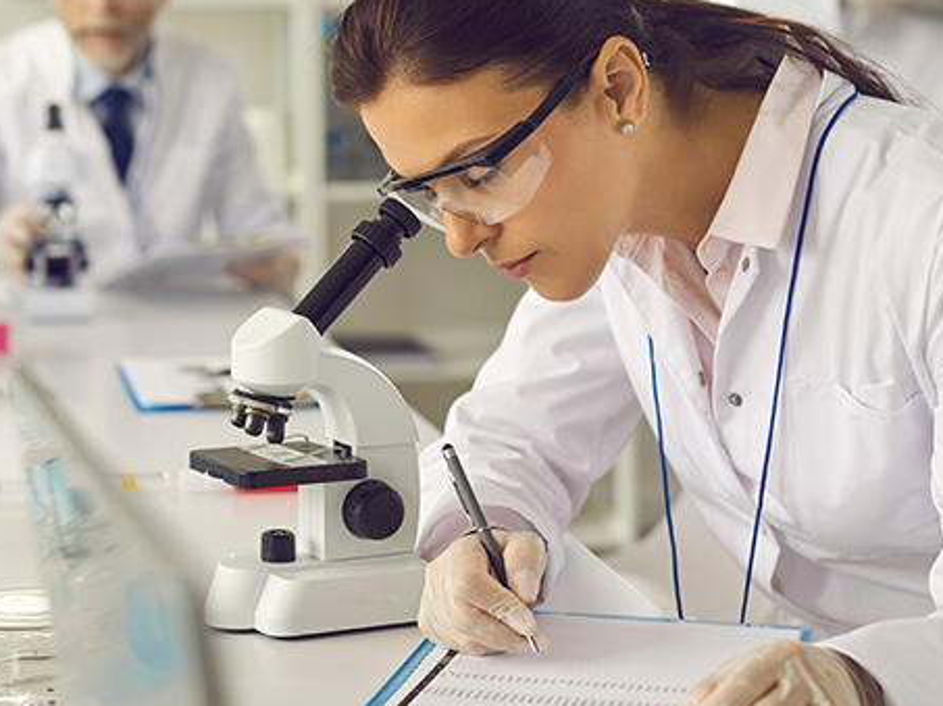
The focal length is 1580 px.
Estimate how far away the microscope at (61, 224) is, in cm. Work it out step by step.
Edges: (57, 103), (59, 321)
Actual size ≈ 37.1 cm
Apparent size = √((59 - 57)² + (321 - 103)²) = 218 px
Distance from the camera = focal length · actual size / apparent size = 1580 · 37.1 / 218 = 268.9 cm
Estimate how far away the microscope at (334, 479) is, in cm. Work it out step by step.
Edges: (383, 202), (386, 628)
Actual size ≈ 31.9 cm
Apparent size = √((386 - 383)² + (628 - 202)²) = 426 px
Distance from the camera = focal length · actual size / apparent size = 1580 · 31.9 / 426 = 118.3 cm
